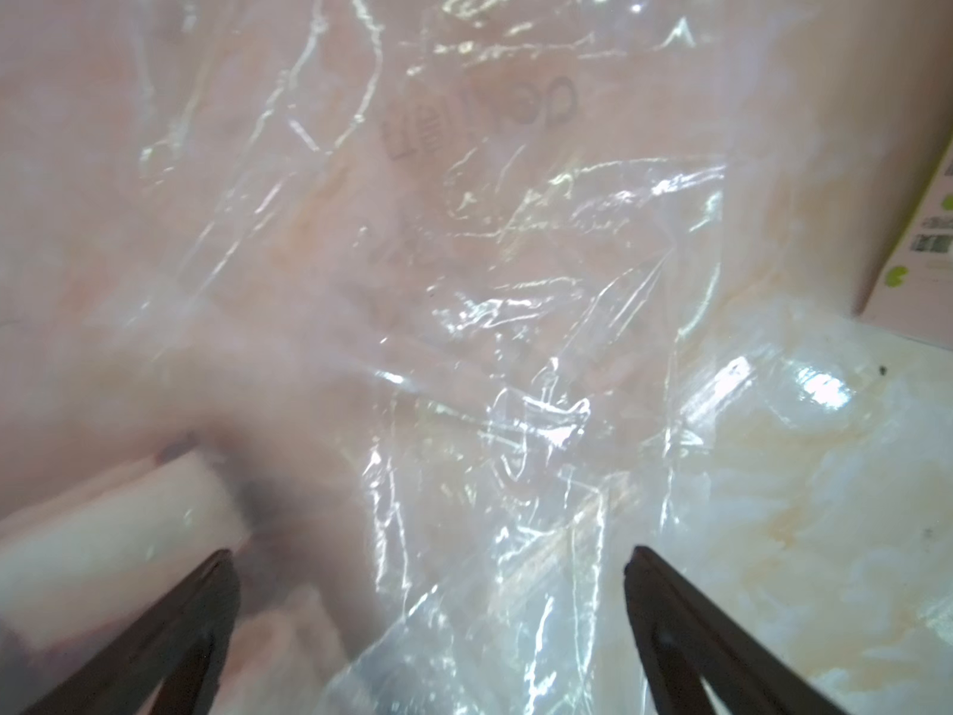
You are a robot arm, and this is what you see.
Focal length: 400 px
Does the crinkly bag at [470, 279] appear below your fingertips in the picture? No.
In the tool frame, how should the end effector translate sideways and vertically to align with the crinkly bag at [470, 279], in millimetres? Go 15 millimetres right and 48 millimetres up.
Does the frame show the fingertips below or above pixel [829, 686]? In the frame, the fingertips are above pixel [829, 686].
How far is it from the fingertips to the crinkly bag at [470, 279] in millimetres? Close to 84 millimetres.
